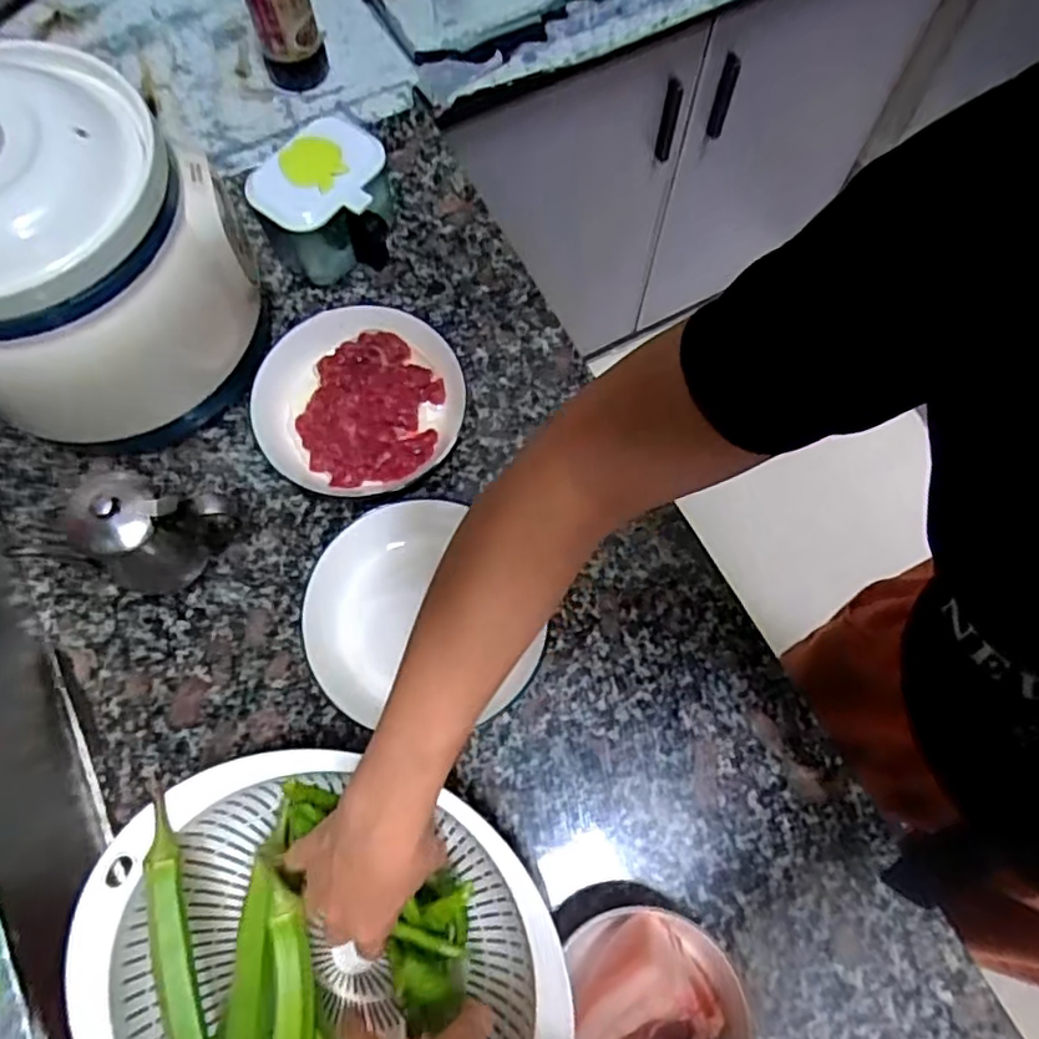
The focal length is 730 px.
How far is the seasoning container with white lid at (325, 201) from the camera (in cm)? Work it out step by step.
Endpoints: (271, 246), (384, 148)
Actual size ≈ 13.1 cm
Apparent size = sqrt((384 - 271)^2 + (246 - 148)^2) = 150 px
Distance = focal length * actual size / apparent size = 730 * 13.1 / 150 = 63.8 cm
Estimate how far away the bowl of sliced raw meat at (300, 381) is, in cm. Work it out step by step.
Endpoints: (249, 401), (466, 401)
Actual size ≈ 18.1 cm
Apparent size = 466 - 249 = 217 px
Distance = focal length * actual size / apparent size = 730 * 18.1 / 217 = 60.9 cm
